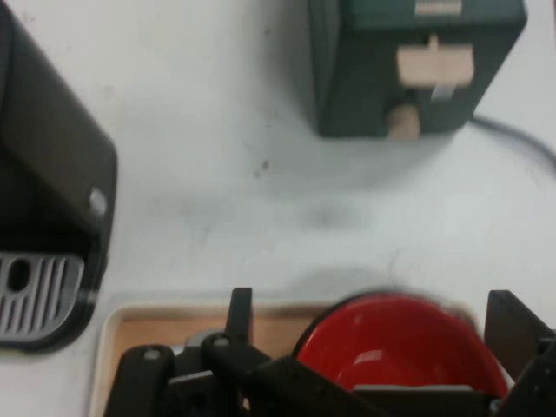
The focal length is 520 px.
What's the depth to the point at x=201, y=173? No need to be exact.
Approx. 47 cm

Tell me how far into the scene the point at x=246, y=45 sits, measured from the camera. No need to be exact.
Approx. 52 cm

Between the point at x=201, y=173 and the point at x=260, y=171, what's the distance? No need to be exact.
Approx. 5 cm

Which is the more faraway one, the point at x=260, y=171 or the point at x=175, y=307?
The point at x=260, y=171

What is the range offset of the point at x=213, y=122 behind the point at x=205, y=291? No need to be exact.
Approx. 7 cm

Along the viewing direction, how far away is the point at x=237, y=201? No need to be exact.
Approx. 46 cm

